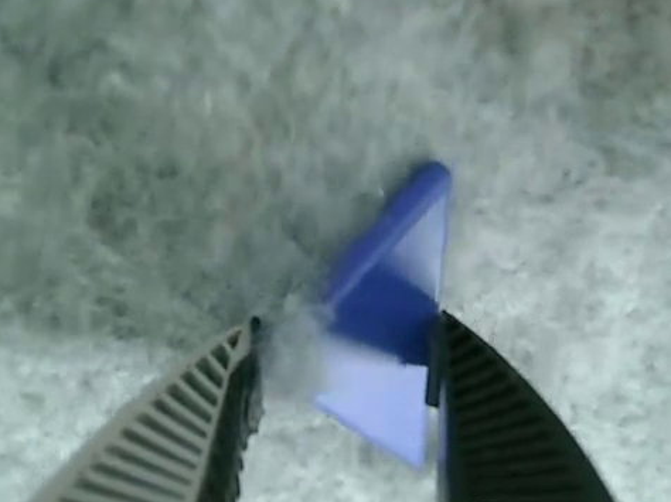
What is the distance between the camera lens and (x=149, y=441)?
0.091m

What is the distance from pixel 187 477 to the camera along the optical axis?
0.285 feet

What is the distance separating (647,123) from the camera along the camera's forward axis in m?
0.120

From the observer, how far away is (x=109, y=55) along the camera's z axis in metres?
0.094

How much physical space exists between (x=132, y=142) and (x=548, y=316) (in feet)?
0.290

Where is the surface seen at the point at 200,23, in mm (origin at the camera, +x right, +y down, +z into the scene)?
(-20, -33, 94)

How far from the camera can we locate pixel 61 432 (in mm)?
119

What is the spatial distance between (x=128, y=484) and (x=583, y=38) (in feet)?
0.326

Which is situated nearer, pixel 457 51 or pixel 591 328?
pixel 457 51

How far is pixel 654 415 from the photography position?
154 millimetres

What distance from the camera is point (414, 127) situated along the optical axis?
4.31 inches

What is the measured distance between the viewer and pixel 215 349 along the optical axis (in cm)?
11.0

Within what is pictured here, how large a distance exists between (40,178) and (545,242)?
0.299 feet

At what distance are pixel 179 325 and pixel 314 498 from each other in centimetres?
5.3

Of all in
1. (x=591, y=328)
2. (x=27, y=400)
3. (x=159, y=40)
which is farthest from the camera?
(x=591, y=328)

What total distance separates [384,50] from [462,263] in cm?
4.4

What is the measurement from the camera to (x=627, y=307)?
0.138 metres

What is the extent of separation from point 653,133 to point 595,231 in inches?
0.82

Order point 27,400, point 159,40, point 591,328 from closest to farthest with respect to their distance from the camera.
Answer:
1. point 159,40
2. point 27,400
3. point 591,328

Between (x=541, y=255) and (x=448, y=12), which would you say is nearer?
(x=448, y=12)

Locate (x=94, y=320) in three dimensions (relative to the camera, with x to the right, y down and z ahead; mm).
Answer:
(-42, 12, 111)

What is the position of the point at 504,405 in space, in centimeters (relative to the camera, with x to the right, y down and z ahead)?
(2.6, 2.4, 9.9)
